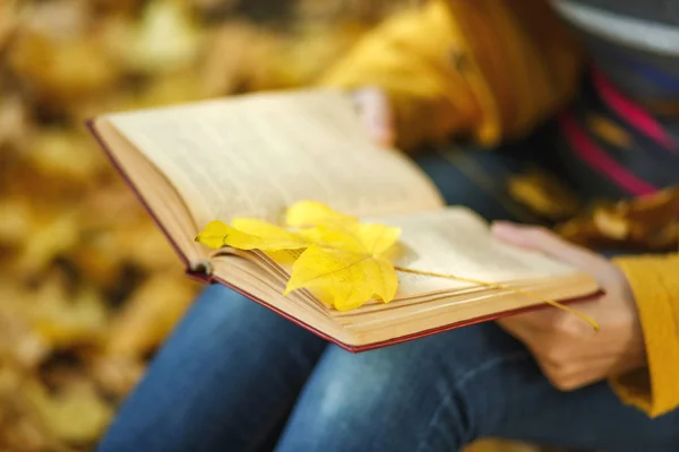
[INFO] depth reading for the open book: 21.9 inches
[INFO] Euclidean the yellow maple leaf @ (325, 251)–the open book @ (338, 176): 4.2 inches
[INFO] the yellow maple leaf @ (325, 251) camera depth: 17.9 inches
